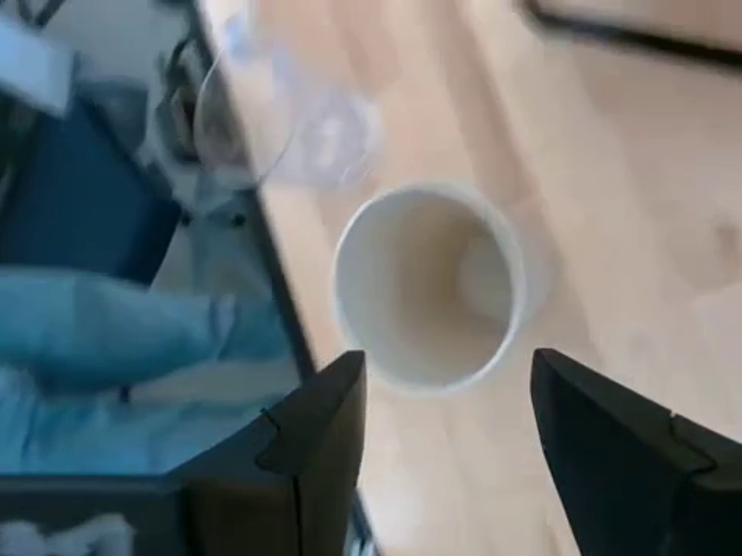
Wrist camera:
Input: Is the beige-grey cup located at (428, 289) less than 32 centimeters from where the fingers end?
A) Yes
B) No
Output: A) Yes
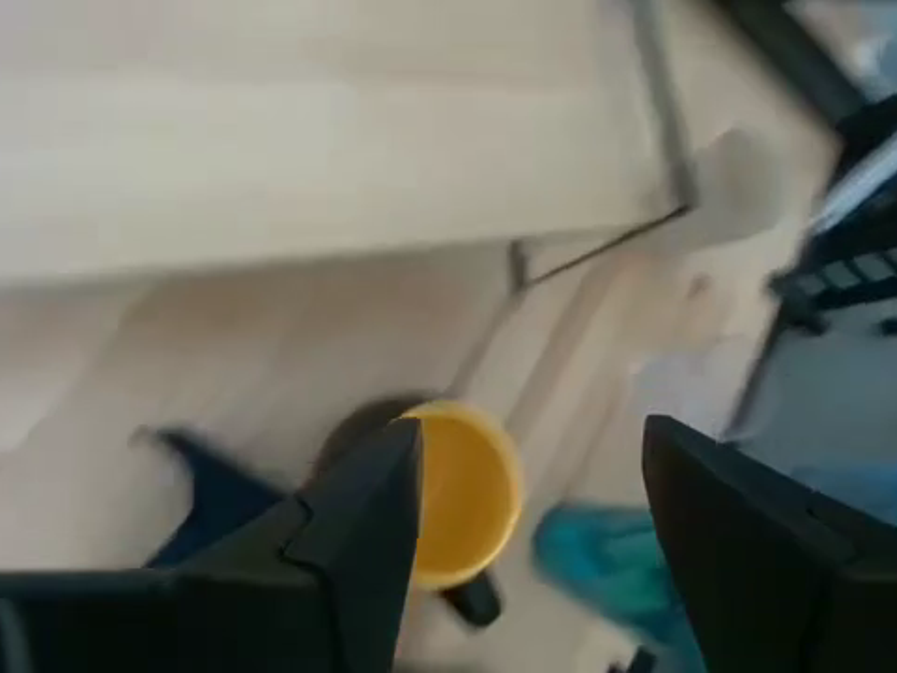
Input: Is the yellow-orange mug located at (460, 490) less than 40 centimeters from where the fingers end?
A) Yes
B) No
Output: A) Yes
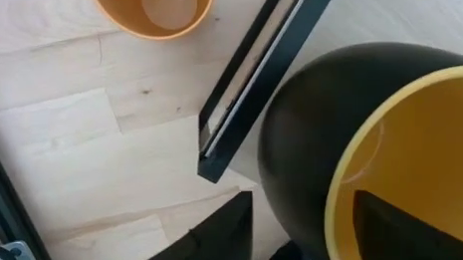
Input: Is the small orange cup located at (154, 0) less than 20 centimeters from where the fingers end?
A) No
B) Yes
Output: A) No
